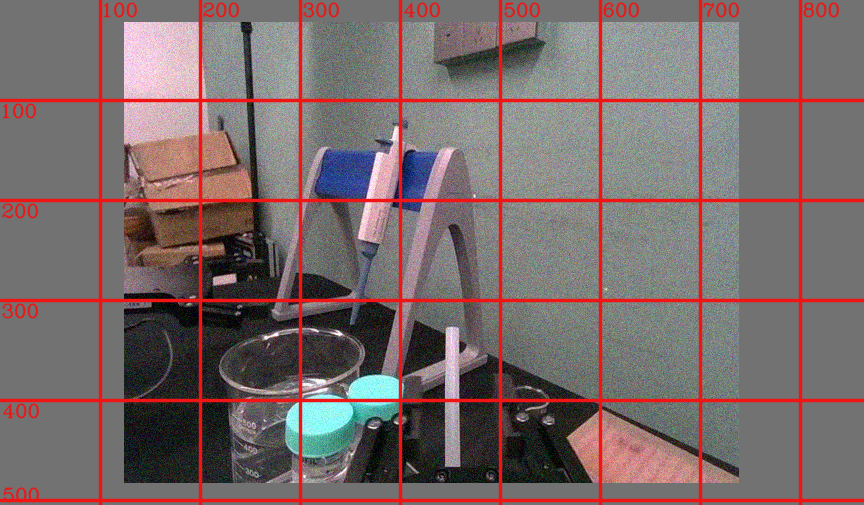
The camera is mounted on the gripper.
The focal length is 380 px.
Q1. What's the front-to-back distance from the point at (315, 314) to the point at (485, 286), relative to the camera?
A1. 9.0 inches

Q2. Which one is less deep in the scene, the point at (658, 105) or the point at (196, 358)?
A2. the point at (196, 358)

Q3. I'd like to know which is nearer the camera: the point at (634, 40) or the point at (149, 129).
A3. the point at (634, 40)

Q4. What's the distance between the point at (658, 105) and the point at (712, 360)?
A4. 15.4 inches

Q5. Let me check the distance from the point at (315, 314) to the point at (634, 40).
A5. 26.2 inches

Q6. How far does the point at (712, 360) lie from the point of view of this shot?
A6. 22.0 inches

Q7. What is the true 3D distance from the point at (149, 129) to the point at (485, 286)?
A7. 90.8 inches

